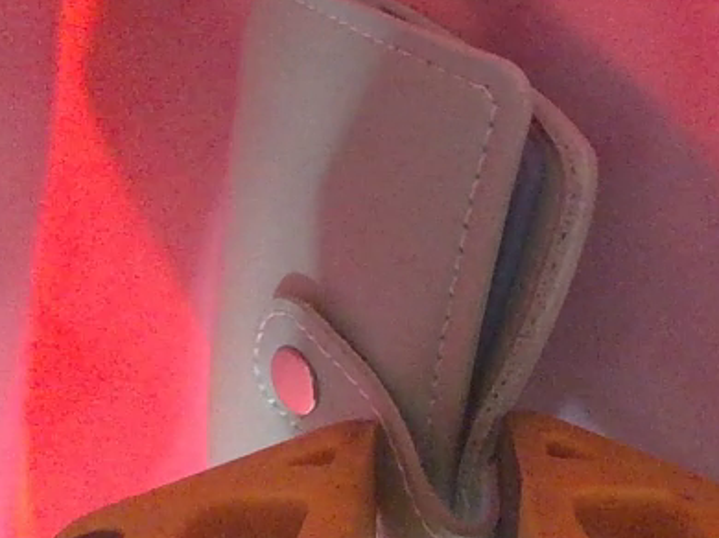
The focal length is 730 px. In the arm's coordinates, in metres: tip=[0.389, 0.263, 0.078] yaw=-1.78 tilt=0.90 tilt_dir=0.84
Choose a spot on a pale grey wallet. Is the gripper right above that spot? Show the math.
Pale grey wallet: at (378, 212)
Spot straight below the gripper: (443, 450)
Gap right in the image: about -0.002 m
Gap up in the image: about 0.031 m
Image right, in the arm's axes = (cos(yaw), sin(yaw)) = (cos(-1.78), sin(-1.78)) = (-0.208, -0.978)
Image up, in the arm's axes = (-sin(yaw), cos(yaw)) = (0.978, -0.208)
Move = gap right * image right + gap up * image up = -0.002 * (-0.208, -0.978) + 0.031 * (0.978, -0.208) = (0.031, -0.004) m
Goal = tip + move = (0.389, 0.263) + (0.031, -0.004) = (0.420, 0.259) m
Length of the move = sqrt(0.031^2 + (-0.004)^2) = 0.031 m
Lined up (within 0.02 m)? 0.031 >= 0.02, so no
